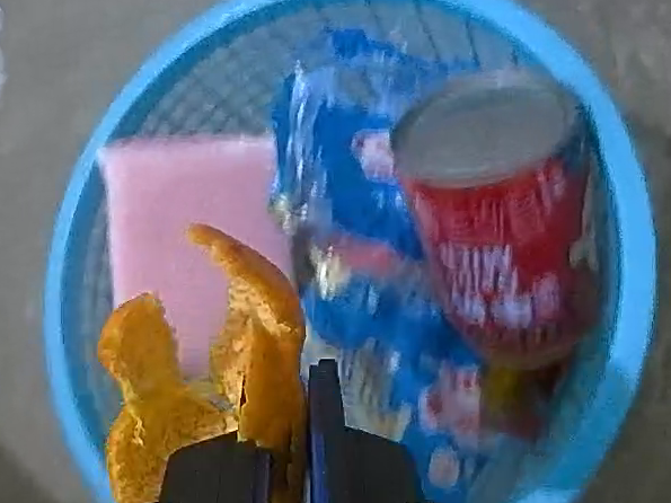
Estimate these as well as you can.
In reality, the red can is 0.057 metres wide.
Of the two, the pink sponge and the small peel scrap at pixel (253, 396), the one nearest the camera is the small peel scrap.
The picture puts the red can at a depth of 0.197 metres.
